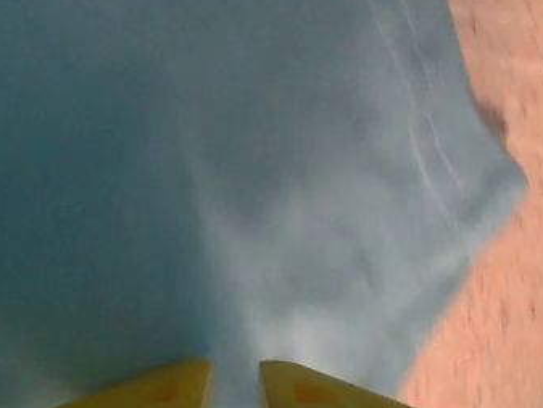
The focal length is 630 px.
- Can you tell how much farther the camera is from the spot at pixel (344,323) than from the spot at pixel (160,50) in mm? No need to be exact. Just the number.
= 52
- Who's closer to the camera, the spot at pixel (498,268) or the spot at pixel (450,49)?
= spot at pixel (450,49)
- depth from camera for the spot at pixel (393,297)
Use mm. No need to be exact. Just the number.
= 155
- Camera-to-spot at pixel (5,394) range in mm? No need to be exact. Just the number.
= 92
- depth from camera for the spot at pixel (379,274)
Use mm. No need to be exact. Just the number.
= 148
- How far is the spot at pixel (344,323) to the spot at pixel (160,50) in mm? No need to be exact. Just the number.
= 79
